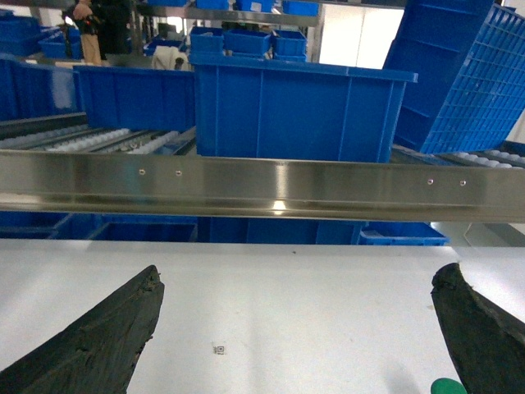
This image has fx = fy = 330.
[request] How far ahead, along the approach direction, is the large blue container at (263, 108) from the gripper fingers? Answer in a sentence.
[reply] To be level with the large blue container at (263, 108), the gripper must still advance 43.5 cm.
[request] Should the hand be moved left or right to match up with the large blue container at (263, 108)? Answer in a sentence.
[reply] The large blue container at (263, 108) is positioned to the gripper's left.
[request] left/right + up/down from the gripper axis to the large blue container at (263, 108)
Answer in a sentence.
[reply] Aligning the claw with the large blue container at (263, 108) in the gripper's own frame takes 2.1 cm left and 6.2 cm down.
